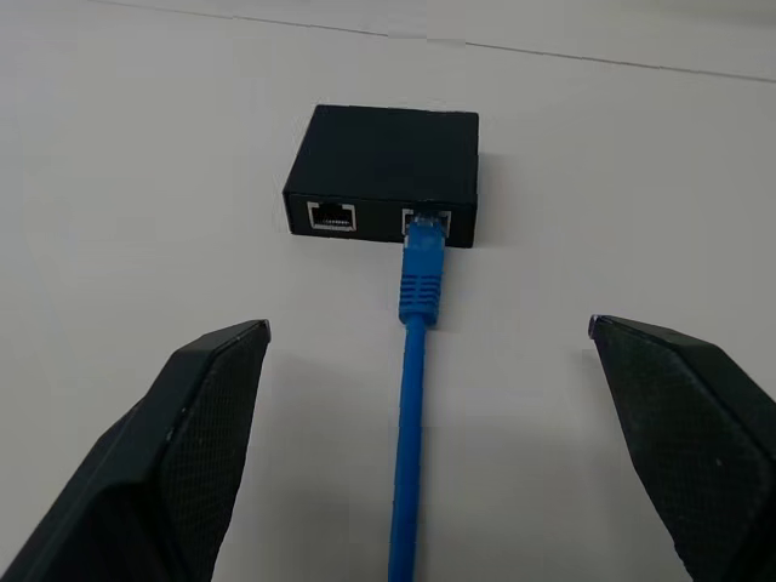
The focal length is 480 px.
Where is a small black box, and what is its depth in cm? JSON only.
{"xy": [372, 166], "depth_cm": 14.3}
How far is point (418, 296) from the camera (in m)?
0.122
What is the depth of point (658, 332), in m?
0.083
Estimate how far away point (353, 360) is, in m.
0.120
